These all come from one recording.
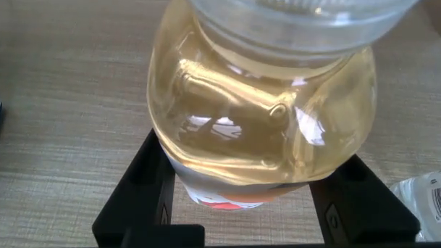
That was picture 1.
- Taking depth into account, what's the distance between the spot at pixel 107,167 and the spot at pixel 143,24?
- 15.8 cm
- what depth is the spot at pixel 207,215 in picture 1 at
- 17.5 cm
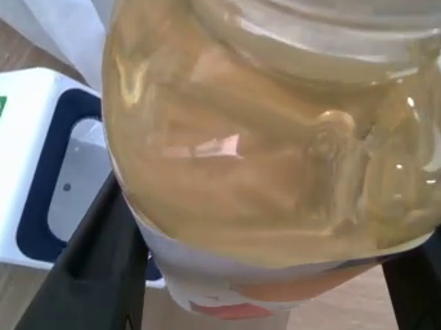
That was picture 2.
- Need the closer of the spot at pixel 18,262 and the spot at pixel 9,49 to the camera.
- the spot at pixel 18,262
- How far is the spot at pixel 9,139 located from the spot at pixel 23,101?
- 1.9 cm
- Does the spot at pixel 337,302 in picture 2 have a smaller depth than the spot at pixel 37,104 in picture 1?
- nope
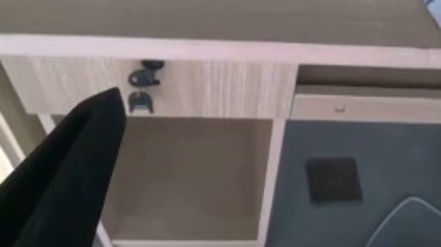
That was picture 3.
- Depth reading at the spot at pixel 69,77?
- 53.0 cm
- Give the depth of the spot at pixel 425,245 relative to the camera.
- 105.2 cm
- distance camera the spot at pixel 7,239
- 9.5 cm
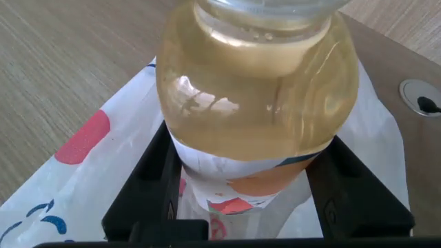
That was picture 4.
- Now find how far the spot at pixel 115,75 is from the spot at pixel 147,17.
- 10.2 cm
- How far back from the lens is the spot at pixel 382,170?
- 20.8 cm
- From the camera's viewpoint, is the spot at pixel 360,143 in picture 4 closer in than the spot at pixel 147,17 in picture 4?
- yep
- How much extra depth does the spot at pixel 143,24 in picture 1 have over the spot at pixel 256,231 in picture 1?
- 7.8 cm
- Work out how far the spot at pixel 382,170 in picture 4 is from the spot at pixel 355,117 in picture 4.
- 5.9 cm
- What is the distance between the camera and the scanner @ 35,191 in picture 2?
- 19.5 cm
